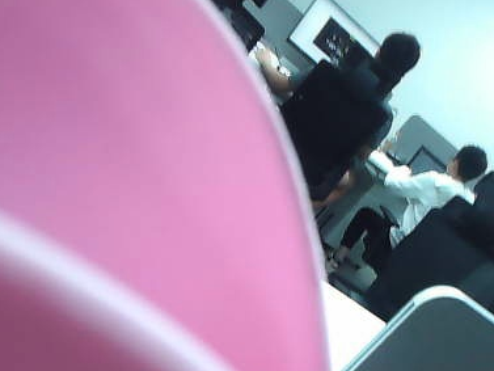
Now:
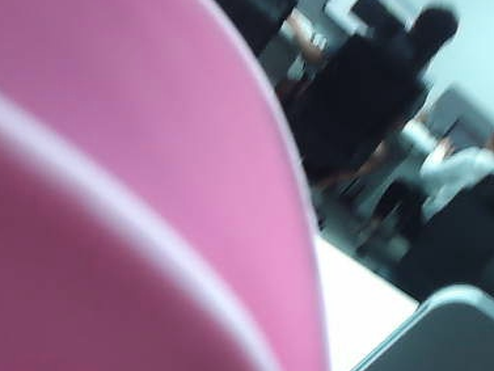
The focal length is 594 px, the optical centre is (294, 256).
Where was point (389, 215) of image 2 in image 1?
[357, 243]
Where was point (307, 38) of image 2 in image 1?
[273, 68]
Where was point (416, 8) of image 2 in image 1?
[378, 39]
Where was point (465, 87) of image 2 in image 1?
[425, 119]
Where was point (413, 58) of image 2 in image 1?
[376, 88]
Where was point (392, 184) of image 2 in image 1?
[359, 212]
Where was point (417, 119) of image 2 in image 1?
[381, 149]
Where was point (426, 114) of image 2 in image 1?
[390, 144]
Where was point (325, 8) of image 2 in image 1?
[290, 39]
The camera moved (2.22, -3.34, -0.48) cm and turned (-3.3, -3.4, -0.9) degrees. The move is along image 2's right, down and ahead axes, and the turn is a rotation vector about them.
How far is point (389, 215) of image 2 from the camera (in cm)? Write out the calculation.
Match in image 1: (357, 243)
Lens distortion: small
With the camera's turn undone = (357, 243) rotated by (3.3, 3.4, 0.9) degrees = (394, 210)
Parallax in x = 394 - 389 = 5 px, too small to triangulate
Depth by eye: about 338.3 cm
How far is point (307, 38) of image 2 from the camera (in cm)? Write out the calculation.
Match in image 1: (273, 68)
Lens distortion: small
With the camera's turn undone = (273, 68) rotated by (3.3, 3.4, 0.9) degrees = (311, 30)
Parallax in y = 30 - 38 = -8 px, too small to triangulate
Depth by eye: about 304.7 cm
